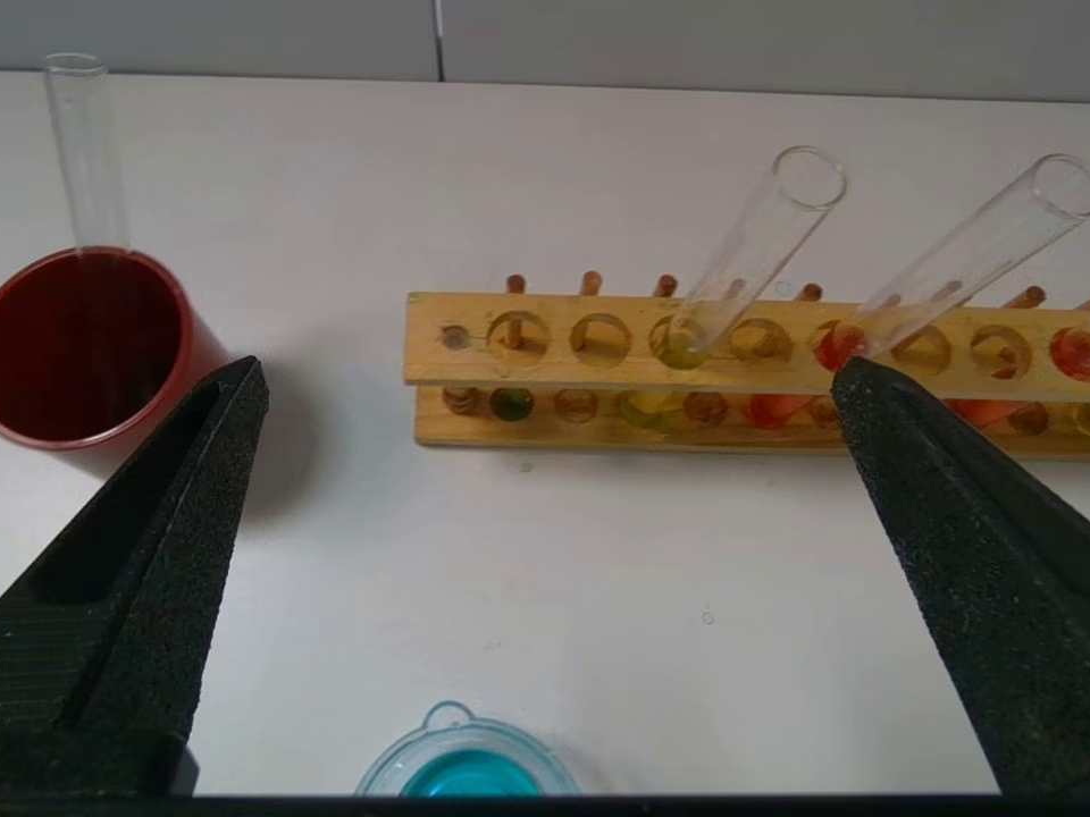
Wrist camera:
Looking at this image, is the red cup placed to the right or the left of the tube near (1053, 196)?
Left
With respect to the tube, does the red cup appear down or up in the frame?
Down
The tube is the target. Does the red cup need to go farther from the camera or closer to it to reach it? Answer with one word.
Closer
